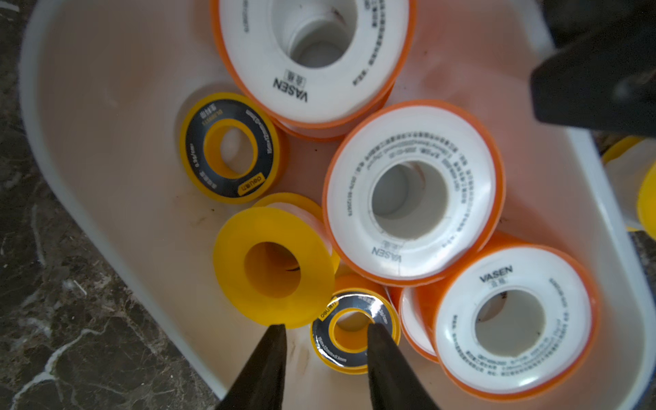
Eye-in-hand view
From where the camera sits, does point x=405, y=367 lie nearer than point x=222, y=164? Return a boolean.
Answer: True
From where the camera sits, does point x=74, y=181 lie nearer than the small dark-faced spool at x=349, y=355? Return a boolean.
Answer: True
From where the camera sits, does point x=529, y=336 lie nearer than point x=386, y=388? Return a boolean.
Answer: False
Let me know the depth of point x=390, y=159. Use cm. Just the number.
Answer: 9.0
